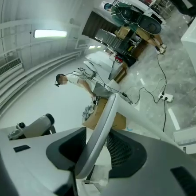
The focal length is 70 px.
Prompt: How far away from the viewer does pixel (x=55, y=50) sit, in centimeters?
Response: 193.6 cm.

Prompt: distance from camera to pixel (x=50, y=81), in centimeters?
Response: Looks like 191.7 cm.

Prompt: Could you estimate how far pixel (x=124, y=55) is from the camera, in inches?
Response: The camera is 91.1 in from pixel (x=124, y=55).

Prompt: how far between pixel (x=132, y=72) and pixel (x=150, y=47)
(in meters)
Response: 1.026 m

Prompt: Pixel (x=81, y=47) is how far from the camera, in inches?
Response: Somewhere near 117.7 in.

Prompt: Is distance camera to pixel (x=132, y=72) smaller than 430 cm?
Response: yep

